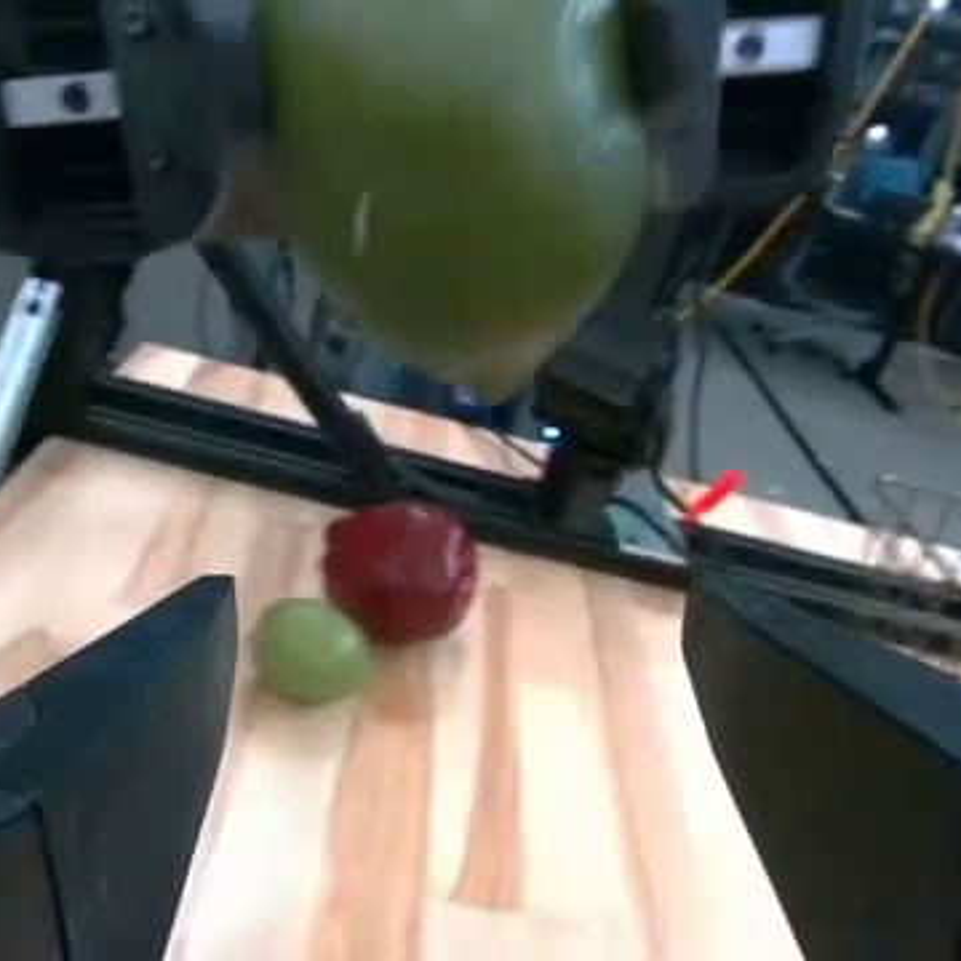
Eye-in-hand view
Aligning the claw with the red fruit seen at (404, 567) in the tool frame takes 0.01 metres left and 0.15 metres down.
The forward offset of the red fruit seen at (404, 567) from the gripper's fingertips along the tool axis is 0.31 metres.
